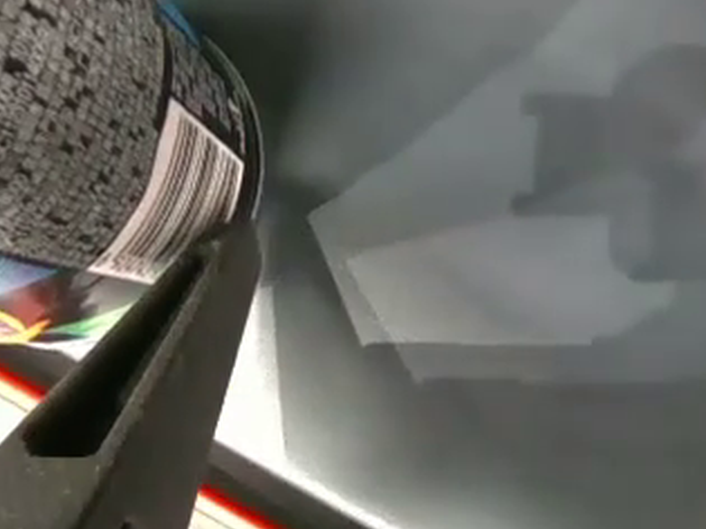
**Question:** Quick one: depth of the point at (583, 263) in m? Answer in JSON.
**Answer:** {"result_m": 0.140}

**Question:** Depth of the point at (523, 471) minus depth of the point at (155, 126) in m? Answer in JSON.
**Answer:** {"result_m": 0.027}

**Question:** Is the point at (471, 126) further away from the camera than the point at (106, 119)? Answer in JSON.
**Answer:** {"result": true}

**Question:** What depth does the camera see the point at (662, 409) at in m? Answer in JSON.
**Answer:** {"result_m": 0.135}

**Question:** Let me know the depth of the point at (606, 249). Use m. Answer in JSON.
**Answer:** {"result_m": 0.140}

